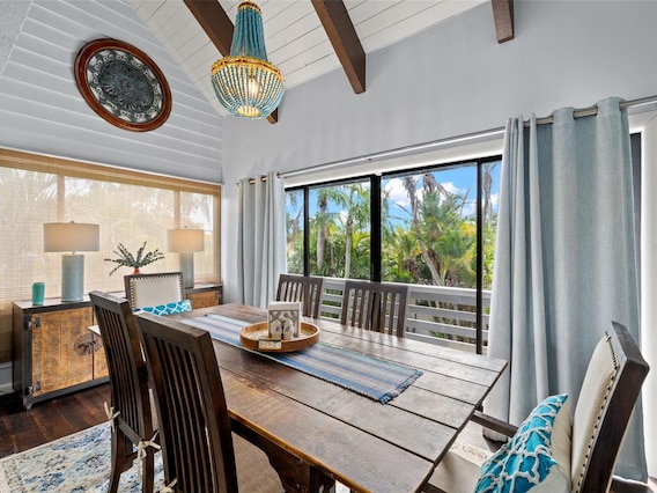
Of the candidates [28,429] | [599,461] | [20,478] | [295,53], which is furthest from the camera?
[295,53]

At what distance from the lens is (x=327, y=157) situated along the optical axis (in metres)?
3.34

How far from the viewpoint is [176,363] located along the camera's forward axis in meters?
1.01

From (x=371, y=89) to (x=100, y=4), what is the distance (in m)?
3.00

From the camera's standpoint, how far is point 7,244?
283cm

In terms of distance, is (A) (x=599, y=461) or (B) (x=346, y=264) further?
(B) (x=346, y=264)

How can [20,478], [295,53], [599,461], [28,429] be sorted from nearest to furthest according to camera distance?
[599,461]
[20,478]
[28,429]
[295,53]

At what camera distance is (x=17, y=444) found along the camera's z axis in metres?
2.13

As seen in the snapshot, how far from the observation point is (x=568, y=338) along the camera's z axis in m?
1.97

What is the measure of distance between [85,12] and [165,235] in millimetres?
2386

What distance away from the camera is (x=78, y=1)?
10.5 ft

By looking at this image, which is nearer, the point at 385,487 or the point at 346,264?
the point at 385,487

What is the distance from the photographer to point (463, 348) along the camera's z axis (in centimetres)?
278

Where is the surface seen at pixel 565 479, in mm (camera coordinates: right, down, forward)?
(540, 532, 752)

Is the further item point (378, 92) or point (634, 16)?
point (378, 92)

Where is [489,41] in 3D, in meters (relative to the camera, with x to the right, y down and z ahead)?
(1.19, -1.52, 2.42)

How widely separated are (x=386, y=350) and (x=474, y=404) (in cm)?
59

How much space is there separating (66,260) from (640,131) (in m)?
4.38

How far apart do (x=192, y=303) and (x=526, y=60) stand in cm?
386

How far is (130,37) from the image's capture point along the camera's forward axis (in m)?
3.60

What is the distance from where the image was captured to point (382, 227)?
3131 mm

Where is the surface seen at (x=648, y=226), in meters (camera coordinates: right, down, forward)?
(1.83, -0.12, 1.89)

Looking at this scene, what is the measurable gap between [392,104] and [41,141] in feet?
10.7
